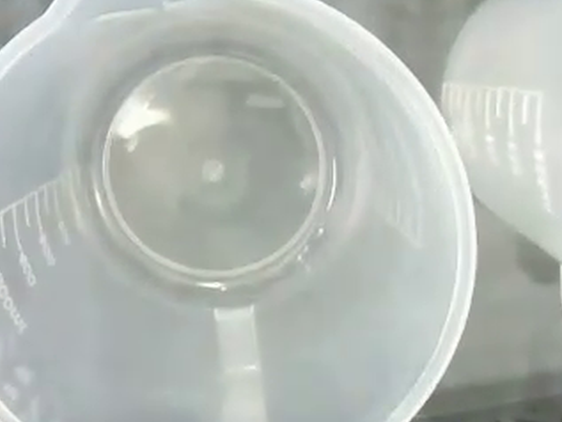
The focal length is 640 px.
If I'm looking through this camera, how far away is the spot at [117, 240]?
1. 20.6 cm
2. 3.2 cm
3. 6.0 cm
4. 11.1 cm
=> 1. 20.6 cm
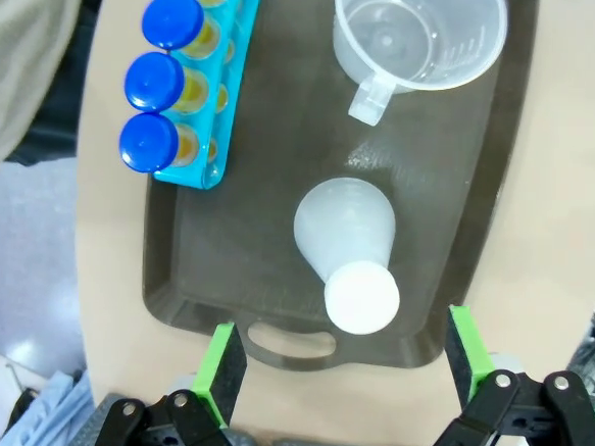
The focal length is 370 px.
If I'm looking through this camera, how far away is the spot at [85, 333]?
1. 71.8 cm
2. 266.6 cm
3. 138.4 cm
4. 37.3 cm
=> 4. 37.3 cm
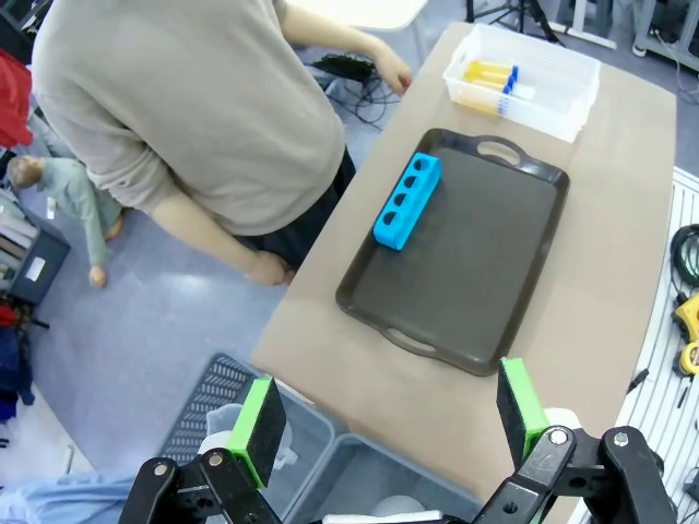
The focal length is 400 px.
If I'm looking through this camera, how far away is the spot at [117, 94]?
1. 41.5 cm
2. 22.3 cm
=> 1. 41.5 cm
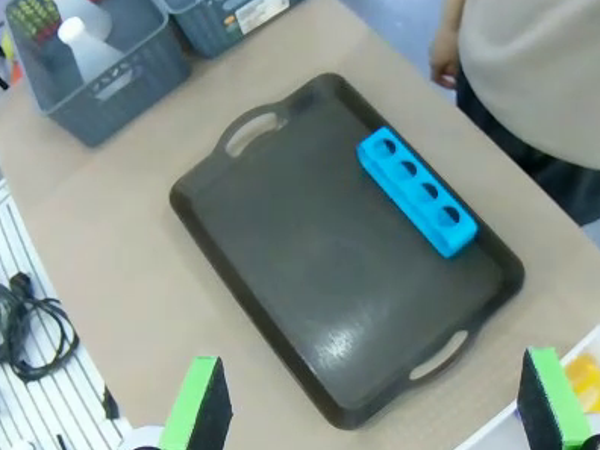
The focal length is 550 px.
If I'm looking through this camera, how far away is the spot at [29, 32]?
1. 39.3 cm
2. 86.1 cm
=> 2. 86.1 cm
